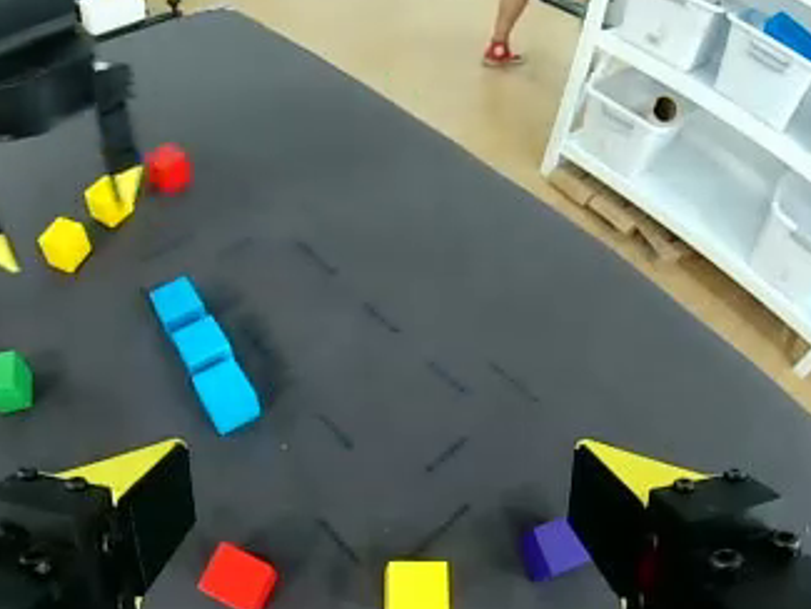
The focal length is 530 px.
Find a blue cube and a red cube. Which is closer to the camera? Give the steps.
Blue cube: at (225, 393), depth ≈ 29.9 cm
Red cube: at (238, 580), depth ≈ 22.3 cm
Comparison: 22.3 < 29.9
Closer: red cube
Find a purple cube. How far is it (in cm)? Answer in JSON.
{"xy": [552, 550], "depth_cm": 24.7}
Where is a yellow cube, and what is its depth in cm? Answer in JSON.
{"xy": [415, 582], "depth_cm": 23.3}
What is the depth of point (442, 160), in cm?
52.5
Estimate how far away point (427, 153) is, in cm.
53.3
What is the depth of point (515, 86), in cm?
217.4
